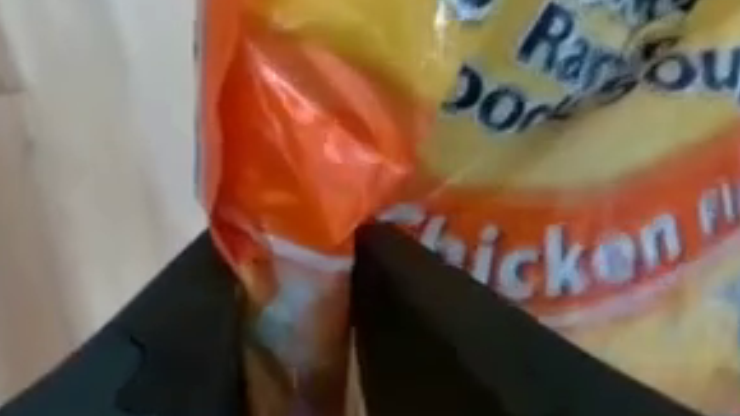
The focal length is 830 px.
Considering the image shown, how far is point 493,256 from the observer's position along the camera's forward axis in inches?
4.74

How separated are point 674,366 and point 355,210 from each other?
77mm

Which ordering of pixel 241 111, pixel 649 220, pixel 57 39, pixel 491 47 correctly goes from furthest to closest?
pixel 57 39, pixel 649 220, pixel 491 47, pixel 241 111

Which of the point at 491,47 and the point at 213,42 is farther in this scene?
the point at 491,47

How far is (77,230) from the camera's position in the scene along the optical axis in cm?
32.0

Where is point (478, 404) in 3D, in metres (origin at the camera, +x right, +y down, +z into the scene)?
(0.008, 0.016, 0.072)

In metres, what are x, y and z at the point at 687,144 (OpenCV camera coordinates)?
(0.047, -0.010, 0.132)

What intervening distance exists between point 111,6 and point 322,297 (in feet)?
1.003

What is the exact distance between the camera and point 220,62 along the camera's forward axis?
0.086 metres

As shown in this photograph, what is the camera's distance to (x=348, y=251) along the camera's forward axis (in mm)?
91

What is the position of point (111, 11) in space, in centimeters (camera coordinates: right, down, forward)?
(-11.8, -8.9, 35.6)

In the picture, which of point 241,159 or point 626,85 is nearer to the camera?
point 241,159

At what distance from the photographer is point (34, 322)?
11.85 inches

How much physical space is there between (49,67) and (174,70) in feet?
0.191

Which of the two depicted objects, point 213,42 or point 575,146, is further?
point 575,146

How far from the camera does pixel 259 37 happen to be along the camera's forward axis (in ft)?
0.278

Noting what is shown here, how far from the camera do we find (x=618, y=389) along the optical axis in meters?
0.070

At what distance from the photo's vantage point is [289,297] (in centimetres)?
9.0

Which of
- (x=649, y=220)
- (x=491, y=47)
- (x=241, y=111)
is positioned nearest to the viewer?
(x=241, y=111)

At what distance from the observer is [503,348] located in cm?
7.4
